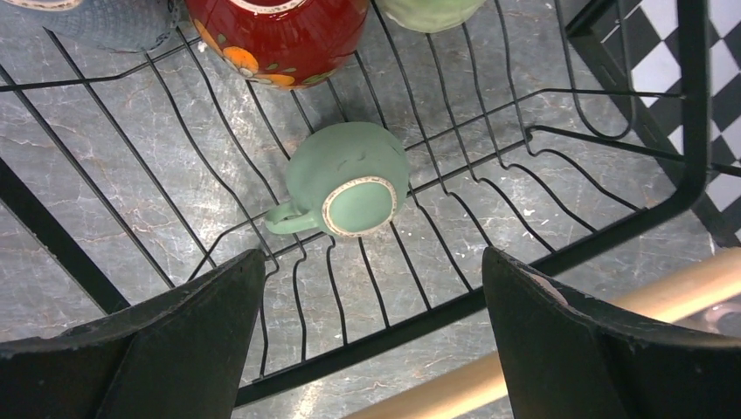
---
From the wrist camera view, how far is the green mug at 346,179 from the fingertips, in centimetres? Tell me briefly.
About 9.8 centimeters straight-line.
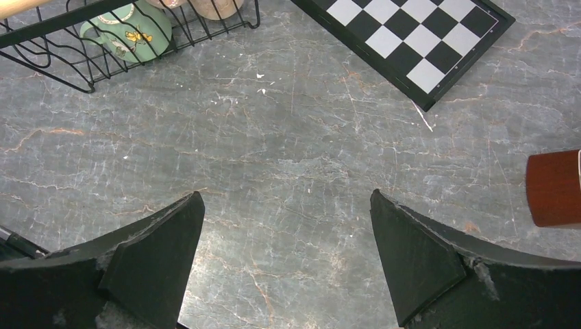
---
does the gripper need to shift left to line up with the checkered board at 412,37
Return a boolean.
False
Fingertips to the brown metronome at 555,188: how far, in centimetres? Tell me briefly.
Looks like 36.4 centimeters.
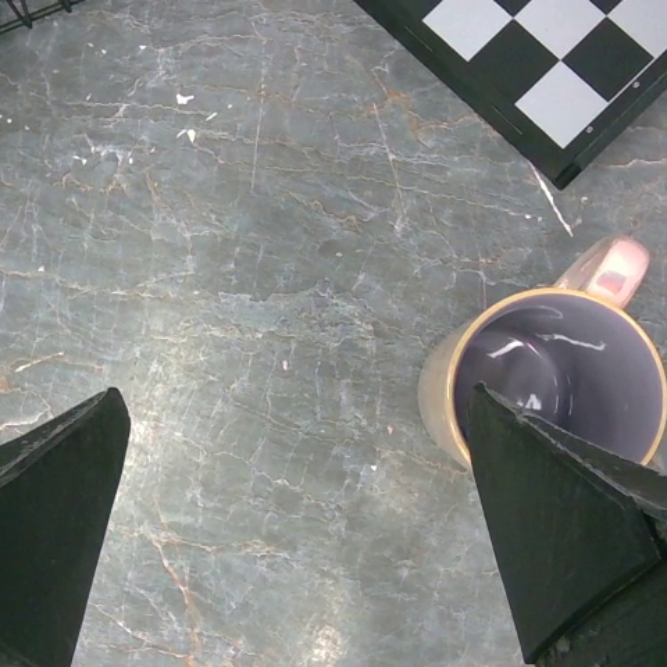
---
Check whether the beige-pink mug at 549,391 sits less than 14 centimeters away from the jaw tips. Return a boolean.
False
